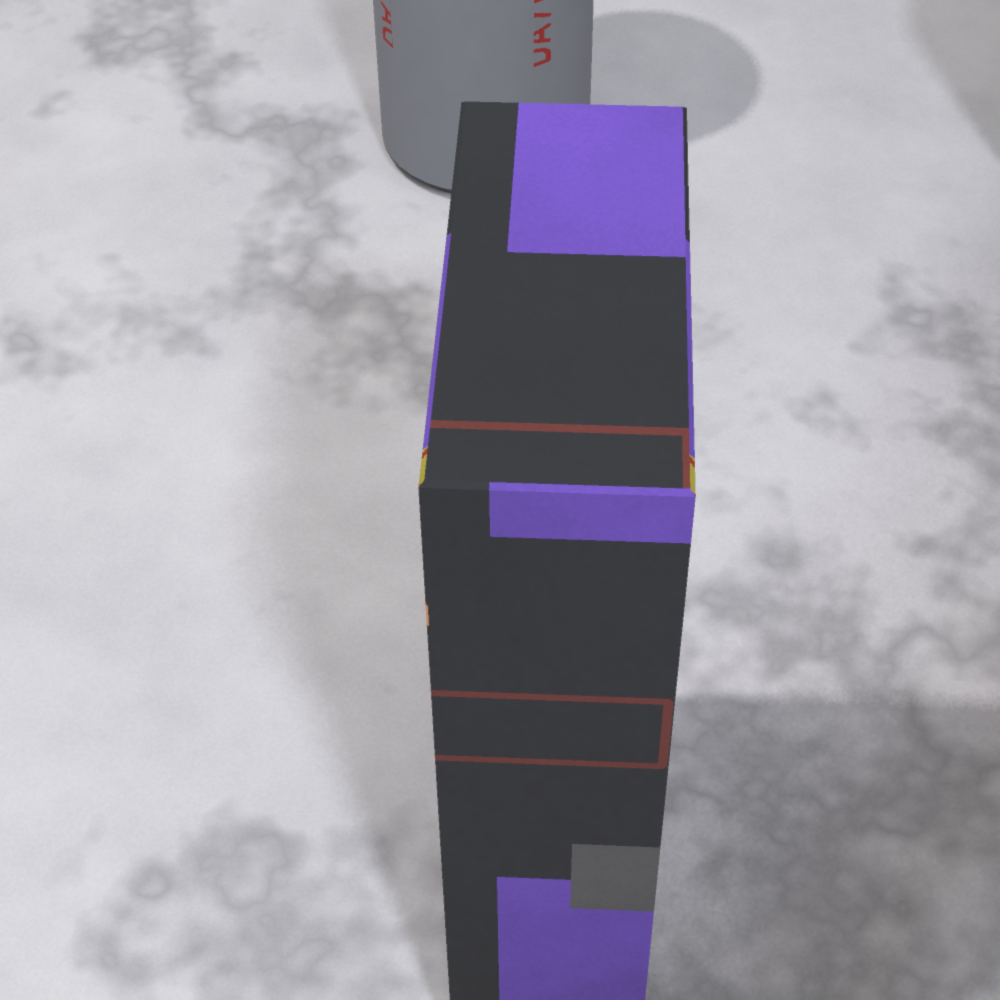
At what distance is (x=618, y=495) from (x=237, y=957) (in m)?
0.191

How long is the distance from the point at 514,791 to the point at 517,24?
0.283 meters

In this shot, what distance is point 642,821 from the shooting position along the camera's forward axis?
12.78 inches

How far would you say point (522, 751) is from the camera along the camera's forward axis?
31.1 centimetres

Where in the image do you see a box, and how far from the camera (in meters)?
(558, 540), 0.271 meters

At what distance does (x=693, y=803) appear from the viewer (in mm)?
434

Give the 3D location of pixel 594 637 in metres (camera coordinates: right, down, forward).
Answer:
(0.014, 0.021, 0.287)

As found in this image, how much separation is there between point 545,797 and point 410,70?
0.295 metres

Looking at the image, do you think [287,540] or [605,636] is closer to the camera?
[605,636]

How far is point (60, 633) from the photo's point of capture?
1.541 ft

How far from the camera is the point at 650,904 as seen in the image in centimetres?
34.5

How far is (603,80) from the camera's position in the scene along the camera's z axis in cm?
62.4

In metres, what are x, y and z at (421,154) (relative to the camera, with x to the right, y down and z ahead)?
(-0.024, -0.105, 0.574)

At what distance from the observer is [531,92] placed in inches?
21.79

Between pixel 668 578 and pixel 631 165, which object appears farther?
pixel 631 165

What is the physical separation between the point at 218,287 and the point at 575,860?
10.75 inches

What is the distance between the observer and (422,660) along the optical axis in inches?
18.22

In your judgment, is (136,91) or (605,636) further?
(136,91)
